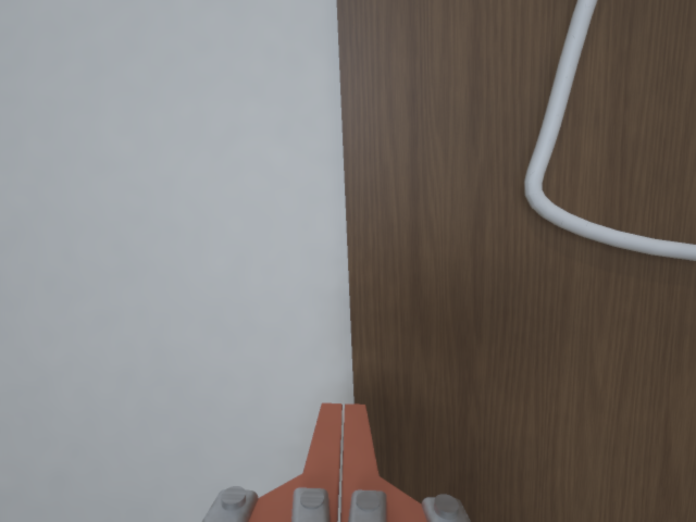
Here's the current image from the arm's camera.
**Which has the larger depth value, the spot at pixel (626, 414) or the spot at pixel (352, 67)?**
spot at pixel (626, 414)

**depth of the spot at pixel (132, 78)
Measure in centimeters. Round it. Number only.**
16

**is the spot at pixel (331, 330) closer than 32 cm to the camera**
yes

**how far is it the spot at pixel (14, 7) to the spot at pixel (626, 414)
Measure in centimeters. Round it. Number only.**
31

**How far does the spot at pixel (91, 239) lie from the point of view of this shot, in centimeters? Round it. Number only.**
17

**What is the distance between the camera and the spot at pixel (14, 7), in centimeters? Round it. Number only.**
15

